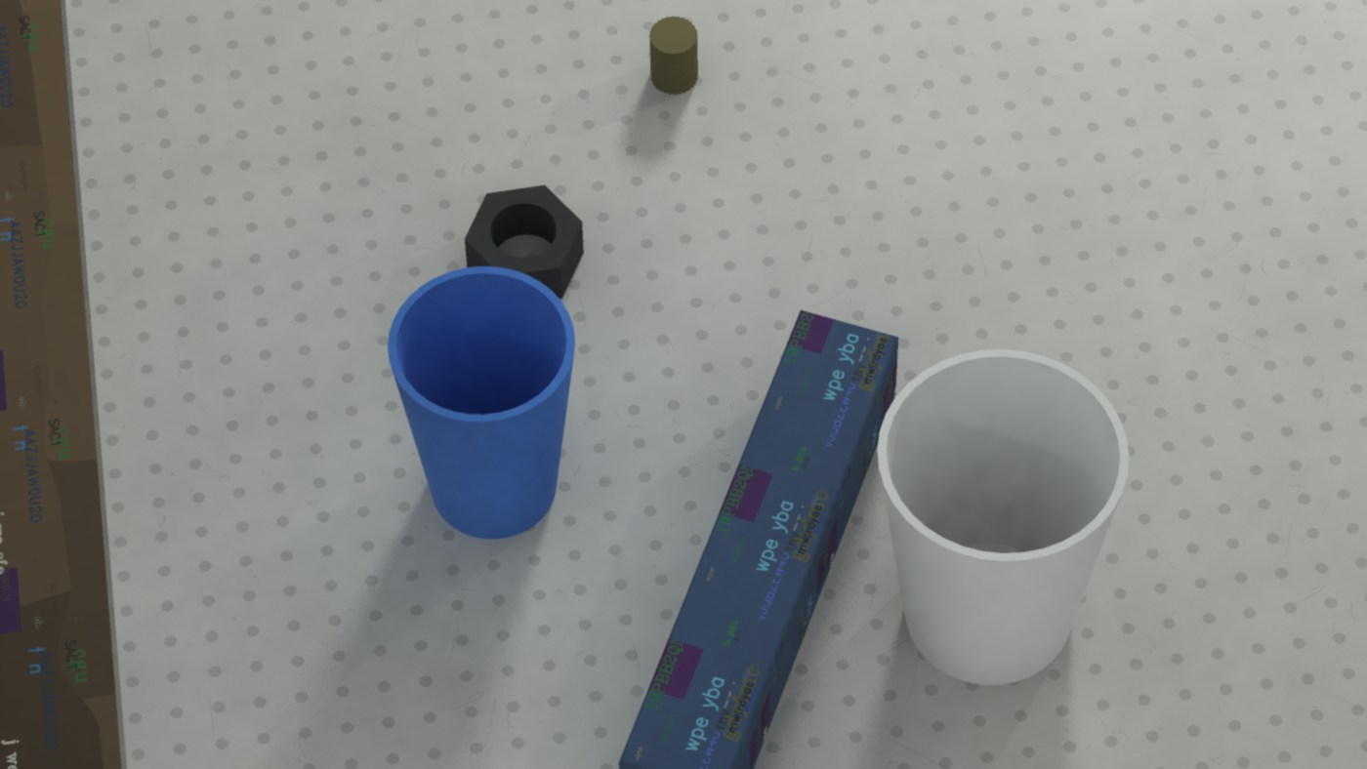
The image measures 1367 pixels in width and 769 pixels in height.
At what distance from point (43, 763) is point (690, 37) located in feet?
3.508

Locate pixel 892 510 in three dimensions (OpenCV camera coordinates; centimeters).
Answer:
(7.0, 4.3, 149.9)

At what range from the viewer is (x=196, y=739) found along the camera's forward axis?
5.135 feet

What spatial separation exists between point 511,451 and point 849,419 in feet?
0.411

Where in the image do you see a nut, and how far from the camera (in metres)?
[527, 220], 1.675 metres

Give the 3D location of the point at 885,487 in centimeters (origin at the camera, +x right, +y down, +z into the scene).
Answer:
(6.8, 3.5, 149.5)

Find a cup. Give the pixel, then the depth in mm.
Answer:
[998, 491], 1578 mm

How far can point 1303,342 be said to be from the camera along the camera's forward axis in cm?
165.3

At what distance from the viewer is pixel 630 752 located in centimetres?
151.3

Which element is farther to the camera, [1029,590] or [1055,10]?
[1055,10]

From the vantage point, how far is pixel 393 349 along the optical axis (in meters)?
1.543

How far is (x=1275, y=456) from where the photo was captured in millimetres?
1625

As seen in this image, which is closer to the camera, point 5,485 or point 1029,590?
point 1029,590

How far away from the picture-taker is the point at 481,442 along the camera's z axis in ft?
5.053

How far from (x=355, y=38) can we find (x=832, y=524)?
30.3 centimetres

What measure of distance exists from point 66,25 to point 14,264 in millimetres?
1110

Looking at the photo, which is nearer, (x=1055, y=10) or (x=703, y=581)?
(x=703, y=581)

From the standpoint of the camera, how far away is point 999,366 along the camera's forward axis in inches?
60.12

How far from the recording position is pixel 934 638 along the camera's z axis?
155.6 cm
